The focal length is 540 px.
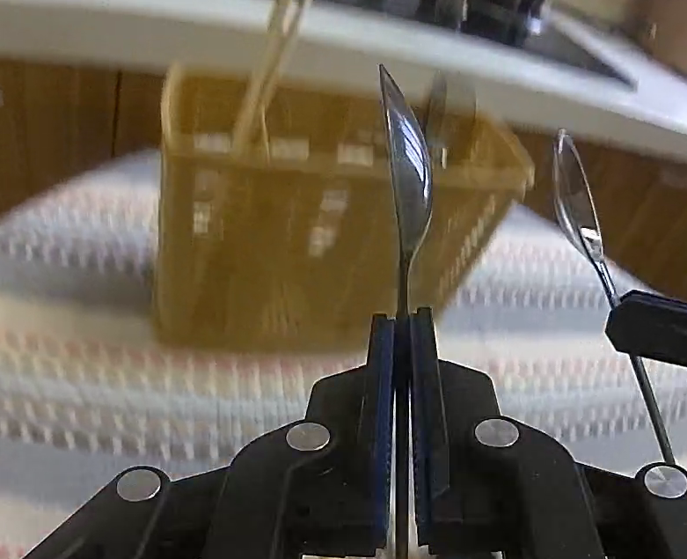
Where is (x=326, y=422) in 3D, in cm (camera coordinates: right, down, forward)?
(-0.3, 2.5, 9.2)

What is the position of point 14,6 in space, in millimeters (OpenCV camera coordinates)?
(-261, -193, 321)

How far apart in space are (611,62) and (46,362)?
893mm

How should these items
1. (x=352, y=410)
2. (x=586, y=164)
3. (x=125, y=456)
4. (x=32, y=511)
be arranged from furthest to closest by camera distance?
1. (x=586, y=164)
2. (x=125, y=456)
3. (x=32, y=511)
4. (x=352, y=410)

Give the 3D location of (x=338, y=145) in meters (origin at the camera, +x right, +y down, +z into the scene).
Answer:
(-0.004, -0.077, 0.308)

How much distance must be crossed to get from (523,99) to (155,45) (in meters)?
0.368

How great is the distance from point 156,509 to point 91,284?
0.284m

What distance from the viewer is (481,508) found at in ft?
0.235

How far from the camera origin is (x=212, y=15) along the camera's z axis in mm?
385

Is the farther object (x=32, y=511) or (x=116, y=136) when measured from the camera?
(x=116, y=136)

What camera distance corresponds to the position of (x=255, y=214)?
0.795 feet

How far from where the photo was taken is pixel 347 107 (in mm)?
290

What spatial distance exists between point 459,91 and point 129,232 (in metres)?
0.331

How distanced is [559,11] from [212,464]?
1.131 m

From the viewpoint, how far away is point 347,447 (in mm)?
85

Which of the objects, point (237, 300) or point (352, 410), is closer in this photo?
point (352, 410)

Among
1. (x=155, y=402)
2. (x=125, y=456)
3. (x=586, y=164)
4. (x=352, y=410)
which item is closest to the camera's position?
(x=352, y=410)

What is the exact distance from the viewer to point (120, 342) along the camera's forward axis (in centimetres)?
30.4

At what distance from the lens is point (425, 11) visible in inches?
22.34

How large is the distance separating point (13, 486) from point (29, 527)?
2.3 centimetres

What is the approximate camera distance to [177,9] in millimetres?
375

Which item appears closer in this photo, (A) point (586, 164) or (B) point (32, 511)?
(B) point (32, 511)

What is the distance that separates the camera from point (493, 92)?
50.3 centimetres
